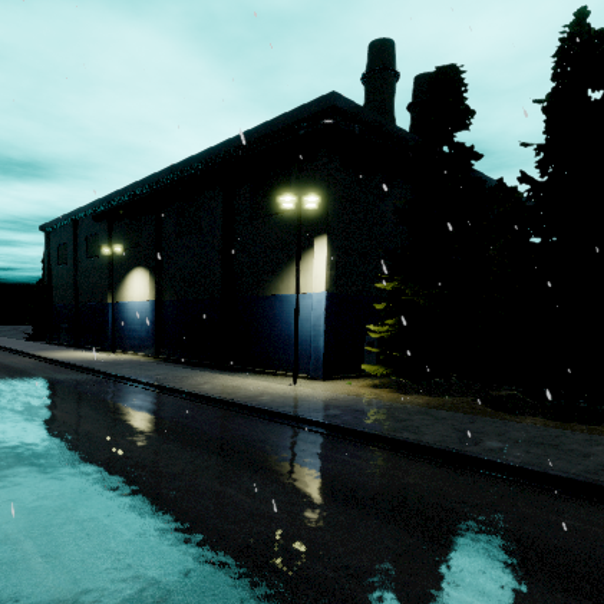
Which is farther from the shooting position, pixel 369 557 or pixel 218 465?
pixel 218 465

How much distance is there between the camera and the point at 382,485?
378 inches

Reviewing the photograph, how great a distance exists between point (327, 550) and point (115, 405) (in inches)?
541

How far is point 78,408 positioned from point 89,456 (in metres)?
7.02

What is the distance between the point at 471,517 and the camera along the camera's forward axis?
26.6ft

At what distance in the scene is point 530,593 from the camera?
18.8ft

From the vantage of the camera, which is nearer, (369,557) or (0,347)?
(369,557)

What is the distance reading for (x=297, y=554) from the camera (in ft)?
21.1

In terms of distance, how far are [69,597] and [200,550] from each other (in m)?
1.89

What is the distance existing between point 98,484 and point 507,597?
7.70 metres

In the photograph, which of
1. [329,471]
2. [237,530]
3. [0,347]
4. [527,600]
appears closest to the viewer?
[527,600]

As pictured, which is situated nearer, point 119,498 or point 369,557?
point 369,557

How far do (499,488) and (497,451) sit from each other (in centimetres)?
225

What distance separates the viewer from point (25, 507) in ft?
25.1

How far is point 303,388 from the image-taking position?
78.4ft

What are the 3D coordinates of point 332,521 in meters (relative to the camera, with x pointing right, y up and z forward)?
(0.52, -3.88, 7.65)

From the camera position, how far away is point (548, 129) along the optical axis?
20.2 meters

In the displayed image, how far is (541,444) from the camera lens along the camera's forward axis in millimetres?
12750

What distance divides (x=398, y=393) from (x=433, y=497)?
1370 centimetres

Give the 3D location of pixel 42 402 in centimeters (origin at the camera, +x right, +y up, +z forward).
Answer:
(-1073, -420, 1789)

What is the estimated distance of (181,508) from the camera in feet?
26.0

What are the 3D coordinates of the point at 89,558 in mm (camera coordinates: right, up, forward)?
(-3066, -3713, 5998)

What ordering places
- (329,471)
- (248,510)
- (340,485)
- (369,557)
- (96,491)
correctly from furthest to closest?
(329,471) → (340,485) → (96,491) → (248,510) → (369,557)
